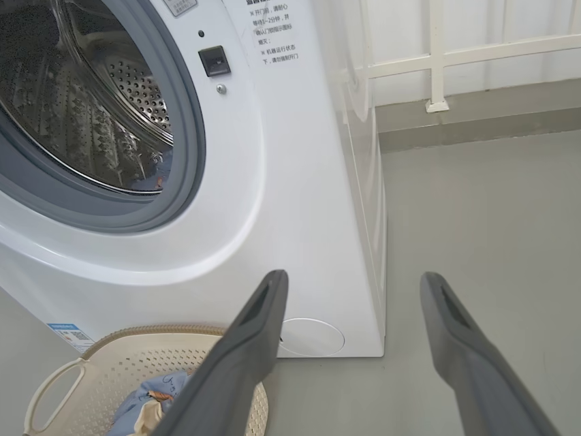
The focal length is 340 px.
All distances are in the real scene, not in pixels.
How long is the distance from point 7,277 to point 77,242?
149 mm

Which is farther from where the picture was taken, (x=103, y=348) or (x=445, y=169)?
(x=445, y=169)

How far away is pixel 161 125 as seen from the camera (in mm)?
685

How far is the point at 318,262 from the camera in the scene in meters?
0.384

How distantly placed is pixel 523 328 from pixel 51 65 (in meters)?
0.831

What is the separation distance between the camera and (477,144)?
2.994 feet

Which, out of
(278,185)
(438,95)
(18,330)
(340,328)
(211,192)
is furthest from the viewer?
(438,95)

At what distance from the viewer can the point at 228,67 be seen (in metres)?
0.287

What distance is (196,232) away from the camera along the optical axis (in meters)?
0.421

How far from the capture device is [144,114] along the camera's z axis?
0.661 meters

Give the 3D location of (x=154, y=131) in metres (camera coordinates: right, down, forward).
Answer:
(-0.251, -0.162, 0.677)

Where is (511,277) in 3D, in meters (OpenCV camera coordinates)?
(0.386, 0.105, 0.536)

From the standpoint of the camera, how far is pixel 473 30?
34.01 inches

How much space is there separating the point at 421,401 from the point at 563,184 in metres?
0.594

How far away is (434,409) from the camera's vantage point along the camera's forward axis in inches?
16.64

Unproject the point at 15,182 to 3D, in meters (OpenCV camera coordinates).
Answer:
(-0.326, -0.042, 0.443)

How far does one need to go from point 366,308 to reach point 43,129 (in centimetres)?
50.2

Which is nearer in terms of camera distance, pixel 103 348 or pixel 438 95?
pixel 103 348

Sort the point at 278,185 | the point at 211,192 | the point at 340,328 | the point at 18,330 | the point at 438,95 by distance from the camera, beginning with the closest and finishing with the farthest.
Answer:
the point at 278,185 → the point at 211,192 → the point at 340,328 → the point at 18,330 → the point at 438,95

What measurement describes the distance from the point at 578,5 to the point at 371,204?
88.9cm

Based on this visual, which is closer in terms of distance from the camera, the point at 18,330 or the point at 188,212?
the point at 188,212

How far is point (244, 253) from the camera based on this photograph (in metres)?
0.398

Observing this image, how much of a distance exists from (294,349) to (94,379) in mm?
292
